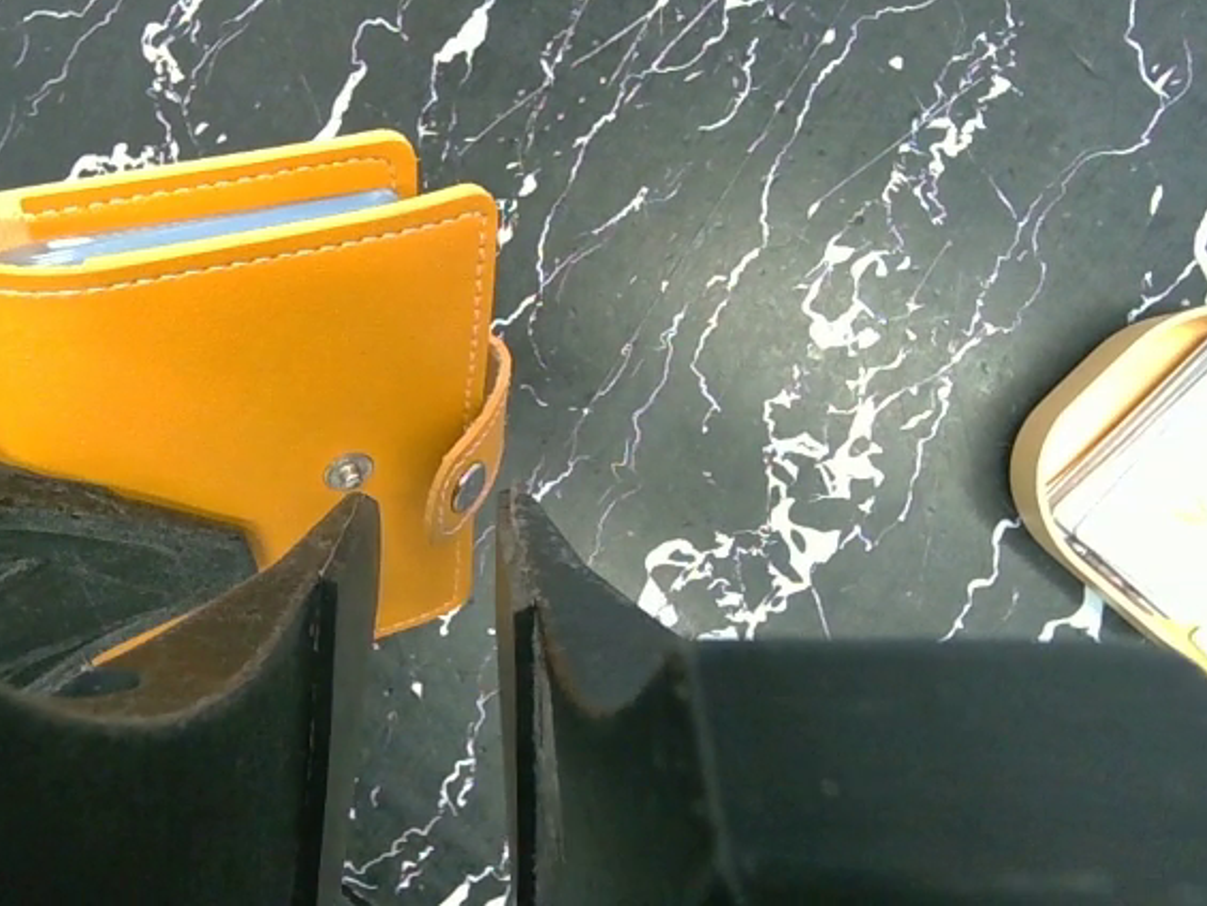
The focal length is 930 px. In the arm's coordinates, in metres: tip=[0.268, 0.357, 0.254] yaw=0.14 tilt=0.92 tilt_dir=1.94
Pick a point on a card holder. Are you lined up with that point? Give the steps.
Card holder: pixel (236, 372)
Where the gripper would land if lowered vertically: (452, 505)
Error right in the picture ≈ -0.021 m
Error up in the picture ≈ 0.021 m
Picture right, in the arm's axes = (cos(yaw), sin(yaw)) = (cos(0.14), sin(0.14)) = (0.990, 0.140)
Picture up, in the arm's axes = (-sin(yaw), cos(yaw)) = (-0.140, 0.990)
Move = error right × picture right + error up × picture up = -0.021 × (0.990, 0.140) + 0.021 × (-0.140, 0.990) = (-0.024, 0.018) m
Target = tip + move = (0.268, 0.357) + (-0.024, 0.018) = (0.244, 0.375) m
Length of the move = √((-0.024)² + 0.018²) = 0.030 m
Lined up (within 0.02 m)? 0.030 ≥ 0.02, so no
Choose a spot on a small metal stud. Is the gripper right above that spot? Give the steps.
Small metal stud: pixel (349, 469)
Where the gripper would land if lowered vertically: (452, 505)
Error right in the picture ≈ -0.014 m
Error up in the picture ≈ 0.006 m
Picture right, in the arm's axes = (cos(yaw), sin(yaw)) = (cos(0.14), sin(0.14)) = (0.990, 0.140)
Picture up, in the arm's axes = (-sin(yaw), cos(yaw)) = (-0.140, 0.990)
Move = error right × picture right + error up × picture up = -0.014 × (0.990, 0.140) + 0.006 × (-0.140, 0.990) = (-0.015, 0.004) m
Target = tip + move = (0.268, 0.357) + (-0.015, 0.004) = (0.253, 0.361) m
Length of the move = √((-0.015)² + 0.004²) = 0.016 m
Lined up (within 0.02 m)? 0.016 < 0.02, so yes
